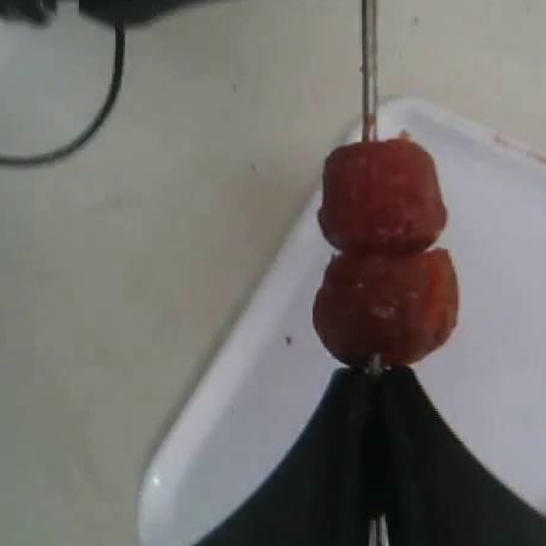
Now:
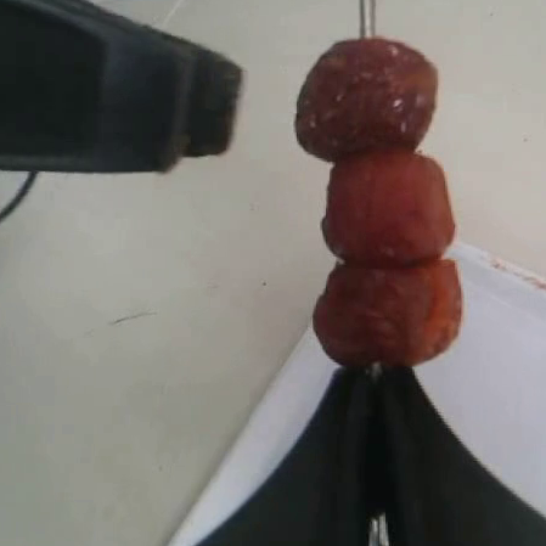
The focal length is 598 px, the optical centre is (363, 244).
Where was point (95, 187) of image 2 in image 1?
[63, 69]
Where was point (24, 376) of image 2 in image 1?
[7, 264]
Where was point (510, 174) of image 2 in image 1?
[514, 47]
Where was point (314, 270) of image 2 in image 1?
[306, 152]
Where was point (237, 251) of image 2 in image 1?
[223, 134]
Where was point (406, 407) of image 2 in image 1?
on the gripper
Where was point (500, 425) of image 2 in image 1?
[498, 297]
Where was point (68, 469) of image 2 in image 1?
[62, 351]
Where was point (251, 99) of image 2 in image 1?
out of view
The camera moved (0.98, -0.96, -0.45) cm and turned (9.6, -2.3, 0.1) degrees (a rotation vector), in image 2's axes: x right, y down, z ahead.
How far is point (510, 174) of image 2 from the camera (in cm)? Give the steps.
In image 1: (514, 47)
Lens distortion: small
Without the rotation = (514, 47) rotated by (-9.6, 2.3, -0.1) degrees = (533, 151)
Disparity in x = 533 - 510 = 23 px
Pixels from centre = 533 - 363 = 170 px
Depth = (focal length * move right - pixels from centre * move ahead) / disparity = (598 * 0.98 - 170 * (-0.45)) / 23 = (586.04 - (-76.5)) / 23 = 662.54 / 23 = 28.8 cm
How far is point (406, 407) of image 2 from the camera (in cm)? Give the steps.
In image 1: it moves with the camera, so can't triangulate
Depth ≈ 9.7 cm
